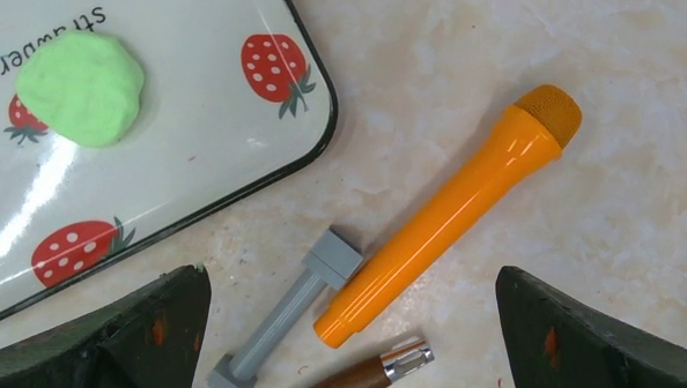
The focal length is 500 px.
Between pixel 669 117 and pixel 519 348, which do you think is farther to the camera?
pixel 669 117

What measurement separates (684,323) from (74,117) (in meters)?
0.473

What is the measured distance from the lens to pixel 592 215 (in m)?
0.365

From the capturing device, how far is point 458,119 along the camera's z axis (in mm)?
366

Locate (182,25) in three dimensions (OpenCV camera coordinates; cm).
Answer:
(-11.5, -12.0, 36.5)

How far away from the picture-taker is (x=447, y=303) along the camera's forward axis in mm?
369

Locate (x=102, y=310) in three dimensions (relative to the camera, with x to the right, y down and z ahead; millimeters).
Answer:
(-50, 24, 105)

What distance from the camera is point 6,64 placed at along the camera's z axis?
368mm

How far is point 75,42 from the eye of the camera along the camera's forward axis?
35.4 cm

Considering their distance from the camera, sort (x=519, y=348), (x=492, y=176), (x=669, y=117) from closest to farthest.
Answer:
(x=519, y=348) < (x=492, y=176) < (x=669, y=117)

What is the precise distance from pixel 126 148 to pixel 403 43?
0.703 ft

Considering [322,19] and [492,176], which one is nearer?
[492,176]

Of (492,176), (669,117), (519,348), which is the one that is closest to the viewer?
(519,348)

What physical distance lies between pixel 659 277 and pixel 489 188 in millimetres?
160

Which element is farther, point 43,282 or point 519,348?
point 43,282

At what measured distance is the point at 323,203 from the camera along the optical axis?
0.368 metres

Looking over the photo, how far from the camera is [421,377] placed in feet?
1.216

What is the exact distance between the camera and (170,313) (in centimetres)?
12.0

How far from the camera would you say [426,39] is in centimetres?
36.5

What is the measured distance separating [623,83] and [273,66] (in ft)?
0.847

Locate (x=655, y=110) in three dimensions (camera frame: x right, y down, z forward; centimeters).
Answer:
(23.2, -6.3, 36.3)

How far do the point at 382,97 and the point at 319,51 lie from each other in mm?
56

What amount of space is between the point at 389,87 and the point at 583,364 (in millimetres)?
297
